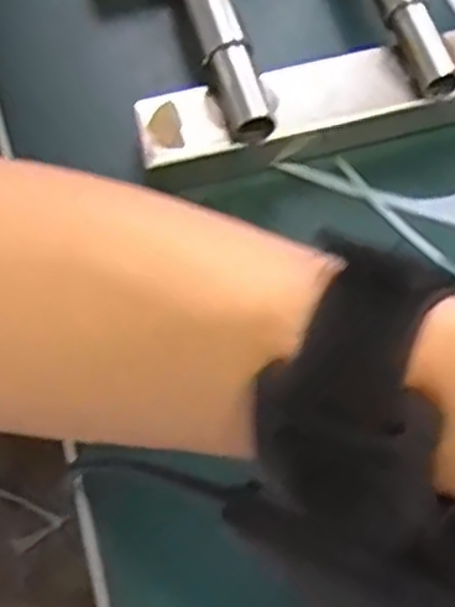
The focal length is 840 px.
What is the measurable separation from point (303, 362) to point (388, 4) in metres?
0.291

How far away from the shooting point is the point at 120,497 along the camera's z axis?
341 millimetres

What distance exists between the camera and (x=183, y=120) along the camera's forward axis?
381 mm

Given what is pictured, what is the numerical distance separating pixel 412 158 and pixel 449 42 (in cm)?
6.0

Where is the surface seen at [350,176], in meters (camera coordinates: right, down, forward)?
(0.059, -0.061, 0.394)

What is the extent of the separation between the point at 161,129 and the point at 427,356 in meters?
0.260

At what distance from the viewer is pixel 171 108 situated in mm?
385

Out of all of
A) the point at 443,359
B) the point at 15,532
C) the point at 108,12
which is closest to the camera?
the point at 443,359

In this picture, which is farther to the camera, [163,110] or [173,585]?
[163,110]

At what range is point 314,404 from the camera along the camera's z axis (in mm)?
154

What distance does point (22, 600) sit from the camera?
1.010 m

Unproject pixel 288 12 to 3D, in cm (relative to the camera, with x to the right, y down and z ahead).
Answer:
(3.6, -17.4, 48.8)

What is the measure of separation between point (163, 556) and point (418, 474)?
199 millimetres

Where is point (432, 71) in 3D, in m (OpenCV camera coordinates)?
(0.094, -0.107, 0.372)

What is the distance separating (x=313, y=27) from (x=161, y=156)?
7.31 inches

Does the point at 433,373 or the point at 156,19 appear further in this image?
the point at 156,19

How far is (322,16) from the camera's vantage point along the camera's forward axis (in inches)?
19.70

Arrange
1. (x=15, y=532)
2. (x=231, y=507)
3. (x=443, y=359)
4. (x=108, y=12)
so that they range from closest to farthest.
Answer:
(x=443, y=359)
(x=231, y=507)
(x=108, y=12)
(x=15, y=532)

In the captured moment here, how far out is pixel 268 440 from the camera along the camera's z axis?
6.34 inches

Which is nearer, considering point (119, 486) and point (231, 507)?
point (231, 507)

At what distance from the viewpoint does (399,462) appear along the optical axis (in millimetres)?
150

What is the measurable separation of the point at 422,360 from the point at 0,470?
0.983 metres

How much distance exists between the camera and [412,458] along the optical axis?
0.487 feet
